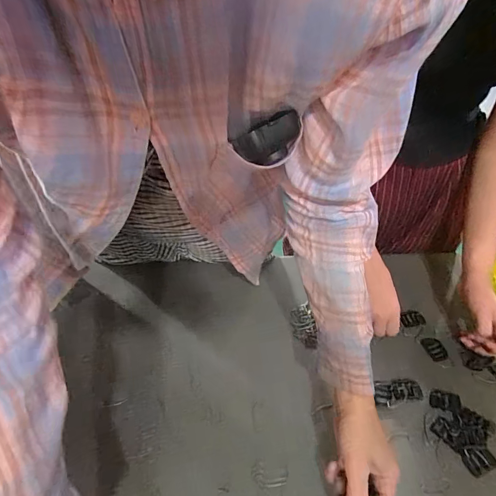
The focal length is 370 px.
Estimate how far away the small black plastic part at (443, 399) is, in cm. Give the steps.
Endpoints: (428, 397), (462, 405)
Physical size ≈ 4.6 cm
Size in the image = √((462 - 428)² + (405 - 397)²) = 35 px
Depth = focal length · physical size / size in the image = 370 · 4.6 / 35 = 48.6 cm
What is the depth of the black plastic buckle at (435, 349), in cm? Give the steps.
Endpoints: (425, 337), (442, 361)
Physical size ≈ 4.4 cm
Size in the image = √((442 - 425)² + (361 - 337)²) = 29 px
Depth = focal length · physical size / size in the image = 370 · 4.4 / 29 = 56.1 cm
